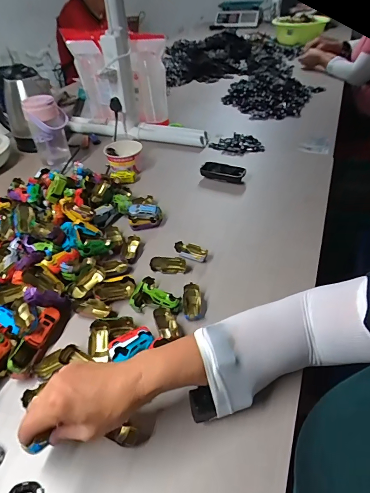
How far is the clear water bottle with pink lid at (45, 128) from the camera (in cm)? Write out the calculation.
Edges: (34, 95), (61, 168)
Real span ≈ 20.5 cm
Span in pixels = √((61 - 34)² + (168 - 95)²) = 78 px
Focal length ≈ 340 px
Depth = focal length × real span / span in pixels = 340 × 20.5 / 78 = 89.4 cm
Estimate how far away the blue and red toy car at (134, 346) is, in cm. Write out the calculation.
Edges: (109, 356), (152, 334)
Real span ≈ 6.9 cm
Span in pixels = √((152 - 109)² + (356 - 334)²) = 48 px
Depth = focal length × real span / span in pixels = 340 × 6.9 / 48 = 48.9 cm
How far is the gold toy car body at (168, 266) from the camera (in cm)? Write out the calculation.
Edges: (149, 265), (187, 266)
Real span ≈ 6.9 cm
Span in pixels = √((187 - 149)² + (266 - 265)²) = 38 px
Depth = focal length × real span / span in pixels = 340 × 6.9 / 38 = 61.7 cm
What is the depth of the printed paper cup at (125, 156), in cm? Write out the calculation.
Edges: (103, 150), (142, 150)
Real span ≈ 10.1 cm
Span in pixels = 142 - 103 = 39 px
Depth = focal length × real span / span in pixels = 340 × 10.1 / 39 = 88.1 cm
